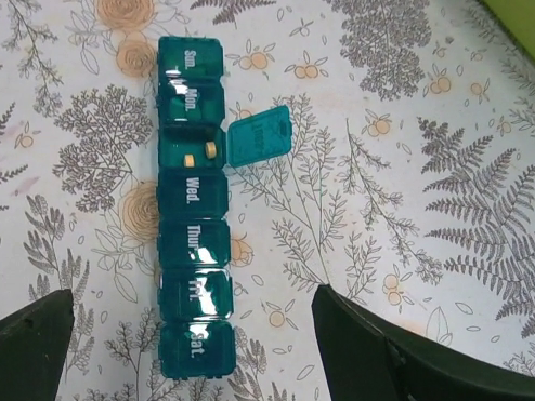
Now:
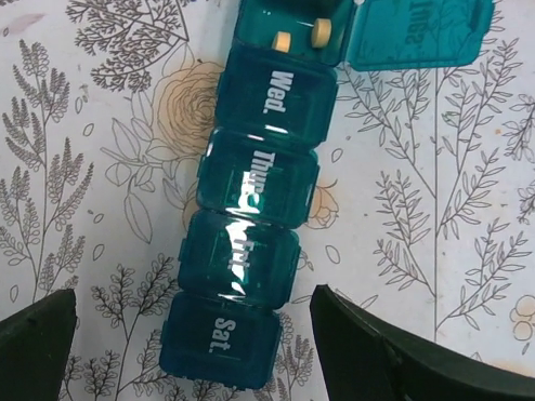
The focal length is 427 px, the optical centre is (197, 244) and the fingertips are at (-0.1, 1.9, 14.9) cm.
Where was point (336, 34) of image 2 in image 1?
[218, 149]
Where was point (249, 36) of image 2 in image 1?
[168, 161]
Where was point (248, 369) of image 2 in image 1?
[220, 362]
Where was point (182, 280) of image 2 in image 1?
[163, 315]
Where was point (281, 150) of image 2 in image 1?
[204, 222]
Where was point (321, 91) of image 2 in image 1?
[218, 183]
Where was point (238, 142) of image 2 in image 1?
[176, 223]
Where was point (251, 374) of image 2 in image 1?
[223, 365]
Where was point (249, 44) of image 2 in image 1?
[169, 166]
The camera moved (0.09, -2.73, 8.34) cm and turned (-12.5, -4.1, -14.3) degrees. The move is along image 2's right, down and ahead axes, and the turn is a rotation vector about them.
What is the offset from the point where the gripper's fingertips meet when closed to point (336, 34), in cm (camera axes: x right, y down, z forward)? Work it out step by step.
In image 1: (218, 149)
Lens distortion: small
Corrected for the turn = (218, 149) rotated by (12.5, 4.1, 14.3) degrees = (288, 57)
Parallax in x = 288 - 336 = -48 px
Pixels from centre = 288 - 197 = 91 px
Depth = (focal length * move right - pixels from centre * move ahead) / parallax = (427 * 0.09 - 91 * 8.34) / (-48) = (38.43 - 758.94) / (-48) = -720.51 / (-48) = 15.0 cm
Right of the camera = (x - centre x) * depth / focal length = (336 - 197) * 15.0 / 427 = 4.9 cm
Down from the camera = (y - centre y) * depth / focal length = (34 - 244) * 15.0 / 427 = -7.4 cm
From the fingertips = (right, down, depth) - fingertips = (4.9, -7.4, 15.0) - (-0.1, 1.9, 14.9) = (5.0, -9.3, 0.1) cm
Between the fingers? no
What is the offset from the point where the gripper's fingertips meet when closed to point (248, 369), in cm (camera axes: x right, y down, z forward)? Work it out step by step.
In image 1: (220, 362)
Lens distortion: small
Corrected for the turn = (220, 362) rotated by (12.5, 4.1, 14.3) degrees = (232, 273)
Parallax in y = 273 - 369 = -96 px
Pixels from centre = 273 - 244 = 29 px
Depth = (focal length * move down - pixels from centre * move ahead) / parallax = (427 * (-2.73) - 29 * 8.34) / (-96) = (-1165.71 - 241.86) / (-96) = -1407.57 / (-96) = 14.7 cm
Right of the camera = (x - centre x) * depth / focal length = (248 - 197) * 14.7 / 427 = 1.8 cm
Down from the camera = (y - centre y) * depth / focal length = (369 - 244) * 14.7 / 427 = 4.3 cm
From the fingertips = (right, down, depth) - fingertips = (1.8, 4.3, 14.7) - (-0.1, 1.9, 14.9) = (1.9, 2.4, -0.2) cm
Between the fingers? maybe
